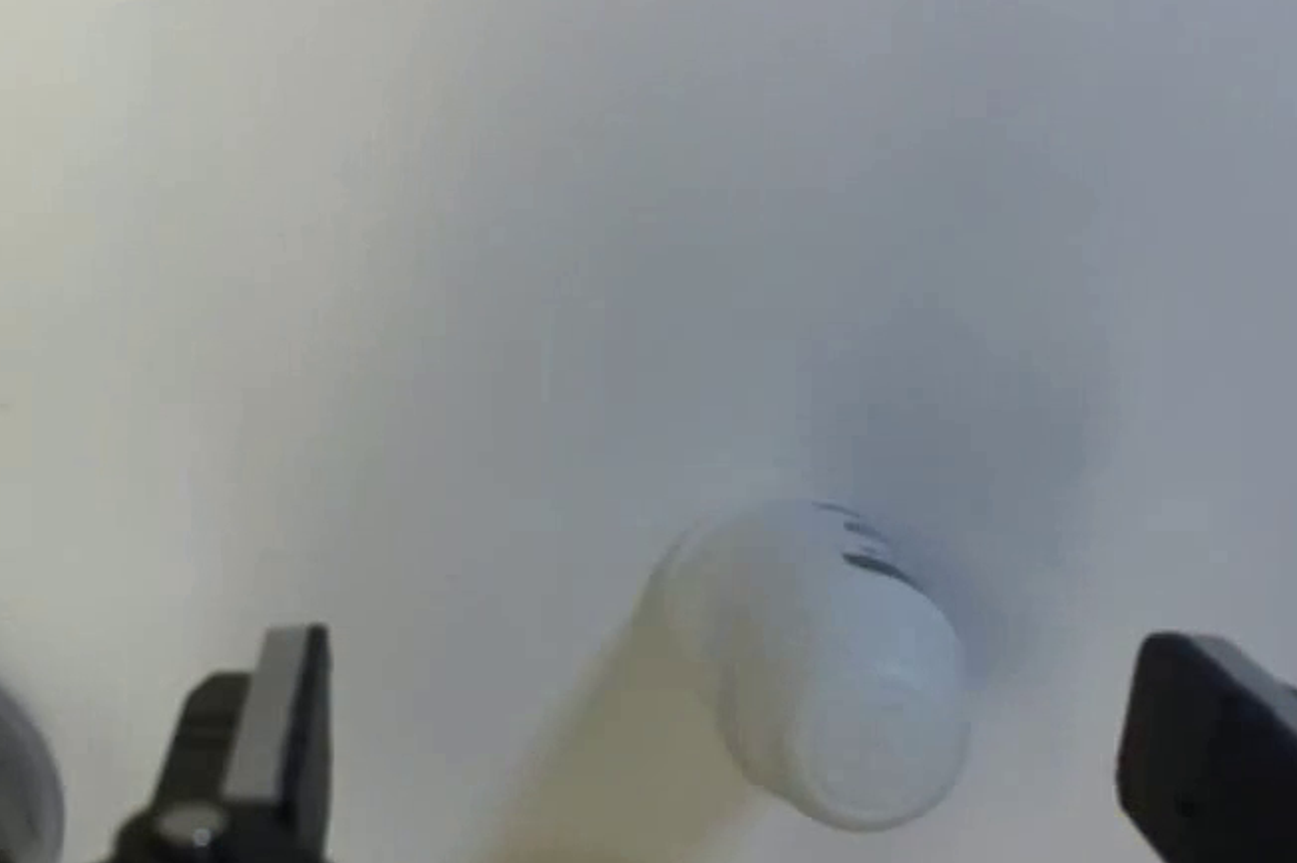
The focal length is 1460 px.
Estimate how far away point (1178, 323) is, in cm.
24.9
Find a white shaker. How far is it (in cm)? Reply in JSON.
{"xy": [812, 637], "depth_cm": 19.5}
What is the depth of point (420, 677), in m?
0.278
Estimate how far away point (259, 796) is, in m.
0.122
